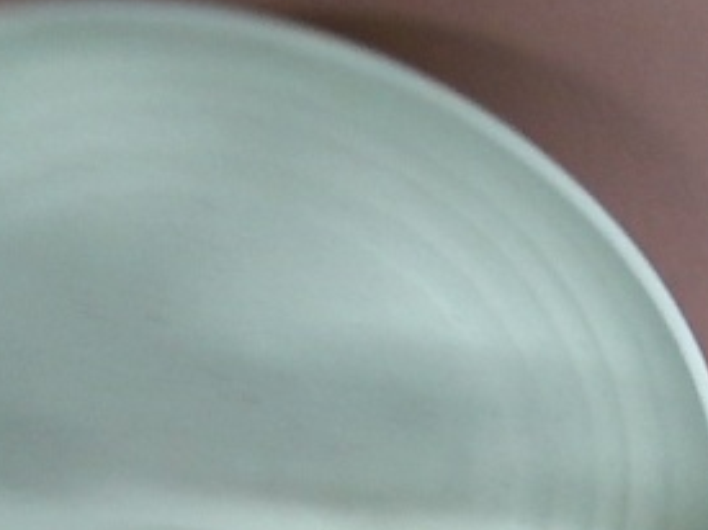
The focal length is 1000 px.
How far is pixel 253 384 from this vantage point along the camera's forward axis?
20.7 cm

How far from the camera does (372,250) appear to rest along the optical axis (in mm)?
193

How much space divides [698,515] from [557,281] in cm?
5.6

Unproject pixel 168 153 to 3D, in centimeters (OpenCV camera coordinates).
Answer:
(-3.4, -2.0, 18.7)

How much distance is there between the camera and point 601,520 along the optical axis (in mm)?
207

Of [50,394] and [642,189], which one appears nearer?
[642,189]

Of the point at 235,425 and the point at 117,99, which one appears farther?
the point at 235,425

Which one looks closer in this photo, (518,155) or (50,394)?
(518,155)

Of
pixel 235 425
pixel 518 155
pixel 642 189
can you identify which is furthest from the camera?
pixel 235 425

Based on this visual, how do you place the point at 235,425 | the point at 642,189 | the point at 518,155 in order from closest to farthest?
1. the point at 518,155
2. the point at 642,189
3. the point at 235,425

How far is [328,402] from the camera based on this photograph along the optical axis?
0.208 metres

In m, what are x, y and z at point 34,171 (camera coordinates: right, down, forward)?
(-0.061, -0.018, 0.191)

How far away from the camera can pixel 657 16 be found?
0.179 metres

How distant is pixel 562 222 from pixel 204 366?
7.9 cm

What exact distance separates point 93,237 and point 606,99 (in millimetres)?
99

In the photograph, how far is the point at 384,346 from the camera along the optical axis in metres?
0.201

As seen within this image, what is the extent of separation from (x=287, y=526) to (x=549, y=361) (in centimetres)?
7.1

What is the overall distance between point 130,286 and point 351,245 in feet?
0.150

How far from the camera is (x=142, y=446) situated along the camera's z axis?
0.706 ft

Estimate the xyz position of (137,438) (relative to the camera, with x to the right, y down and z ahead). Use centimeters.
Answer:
(-4.8, 3.8, 21.5)

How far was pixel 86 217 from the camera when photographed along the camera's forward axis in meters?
0.195

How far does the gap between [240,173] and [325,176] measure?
0.052 ft

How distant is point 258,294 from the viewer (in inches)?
7.82
